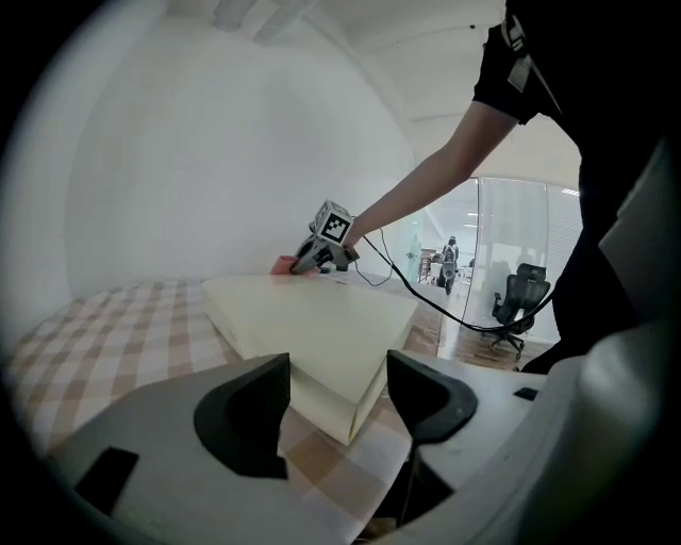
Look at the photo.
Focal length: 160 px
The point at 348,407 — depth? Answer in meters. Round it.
0.09 meters

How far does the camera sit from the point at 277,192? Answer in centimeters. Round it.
61 centimeters

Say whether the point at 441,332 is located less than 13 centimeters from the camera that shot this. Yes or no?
no

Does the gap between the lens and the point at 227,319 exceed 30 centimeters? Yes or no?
no

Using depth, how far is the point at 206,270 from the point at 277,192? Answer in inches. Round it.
16 inches

